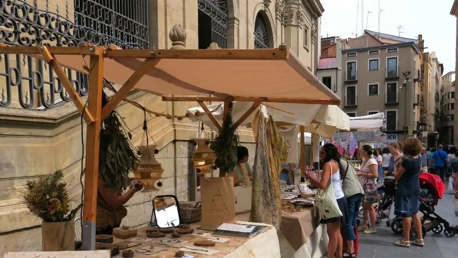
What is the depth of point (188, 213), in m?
3.93
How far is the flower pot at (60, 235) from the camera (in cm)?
239.6
